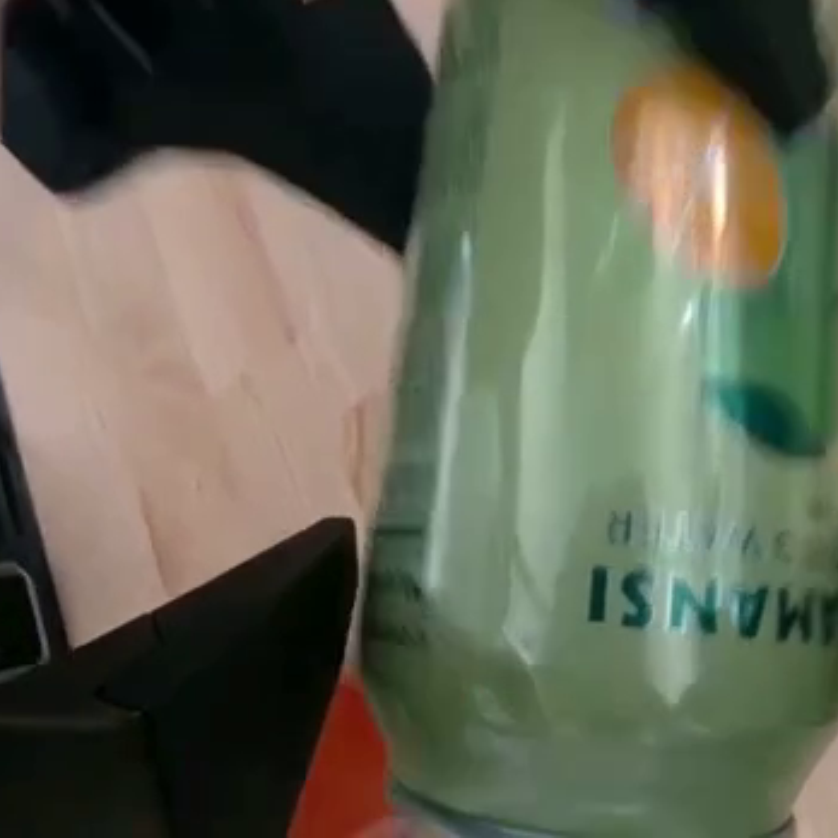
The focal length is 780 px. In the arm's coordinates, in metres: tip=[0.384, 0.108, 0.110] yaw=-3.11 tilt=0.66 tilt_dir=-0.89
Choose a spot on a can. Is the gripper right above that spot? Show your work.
Can: pixel (595, 453)
Where the gripper would land: (606, 542)
Offset right in the image ~ 0.008 m
Offset up in the image ~ 0.010 m
Image right, in the arm's axes = (cos(yaw), sin(yaw)) = (cos(-3.11), sin(-3.11)) = (-1.000, -0.032)
Image up, in the arm's axes = (-sin(yaw), cos(yaw)) = (0.032, -1.000)
Move = offset right * image right + offset up * image up = 0.008 * (-1.000, -0.032) + 0.010 * (0.032, -1.000) = (-0.008, -0.010) m
Target = tip + move = (0.384, 0.108) + (-0.008, -0.010) = (0.376, 0.098) m
Distance to move = sqrt((-0.008)**2 + (-0.010)**2) = 0.013 m
Lined up (within 0.02 m)? 0.013 < 0.02, so yes
